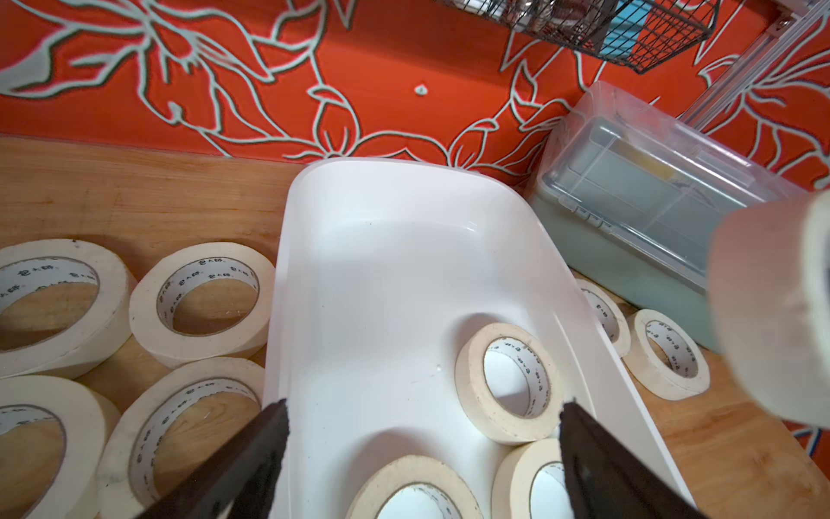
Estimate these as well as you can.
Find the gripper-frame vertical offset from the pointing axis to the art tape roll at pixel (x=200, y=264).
2.1 in down

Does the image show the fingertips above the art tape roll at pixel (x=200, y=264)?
no

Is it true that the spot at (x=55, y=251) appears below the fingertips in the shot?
no

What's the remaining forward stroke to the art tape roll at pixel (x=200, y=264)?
around 7.6 in

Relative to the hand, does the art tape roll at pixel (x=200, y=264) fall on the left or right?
left

